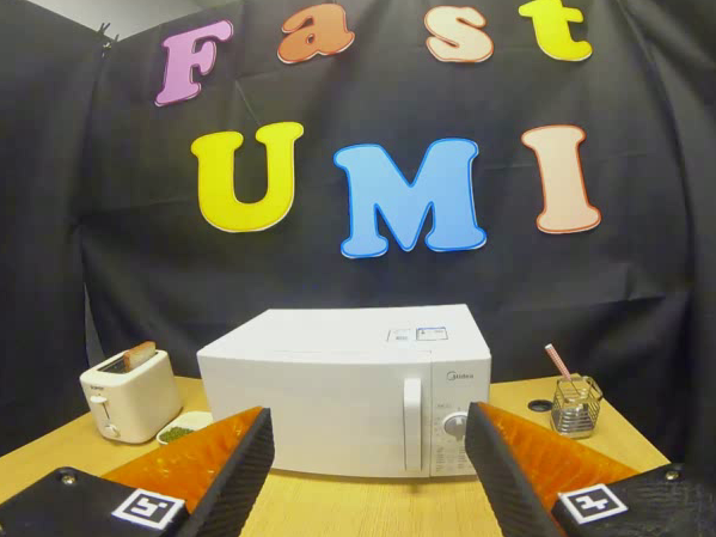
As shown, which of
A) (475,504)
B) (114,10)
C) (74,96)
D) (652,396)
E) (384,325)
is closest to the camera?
(475,504)

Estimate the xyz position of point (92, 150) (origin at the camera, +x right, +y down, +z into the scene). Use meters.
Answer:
(-0.915, -0.457, 1.060)

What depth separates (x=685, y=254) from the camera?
0.703m

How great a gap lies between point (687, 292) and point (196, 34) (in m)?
1.672

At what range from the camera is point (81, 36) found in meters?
0.900

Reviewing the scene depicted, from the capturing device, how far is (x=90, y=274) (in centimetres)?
108.5

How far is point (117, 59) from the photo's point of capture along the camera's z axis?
1045 mm

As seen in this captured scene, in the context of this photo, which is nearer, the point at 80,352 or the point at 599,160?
the point at 599,160

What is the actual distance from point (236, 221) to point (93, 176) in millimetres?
612

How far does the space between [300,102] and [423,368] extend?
2.714 feet

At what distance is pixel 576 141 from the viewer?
79.4 cm

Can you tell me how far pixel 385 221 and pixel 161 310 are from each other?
70.7 cm

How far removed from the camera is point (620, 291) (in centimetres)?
76.6

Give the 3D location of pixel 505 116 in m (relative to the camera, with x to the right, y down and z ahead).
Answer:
(0.355, -0.422, 0.835)

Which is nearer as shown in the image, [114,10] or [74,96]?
[74,96]

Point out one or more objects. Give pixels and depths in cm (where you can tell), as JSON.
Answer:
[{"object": "round dial", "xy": [456, 425], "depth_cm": 45.7}, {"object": "white microwave", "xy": [344, 390], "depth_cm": 48.6}, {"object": "small dish", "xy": [181, 431]}, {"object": "white toaster", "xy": [129, 394], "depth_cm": 59.5}, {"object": "wire holder", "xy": [576, 407]}]

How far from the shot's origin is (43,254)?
36.06 inches

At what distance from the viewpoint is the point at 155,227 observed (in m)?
1.028
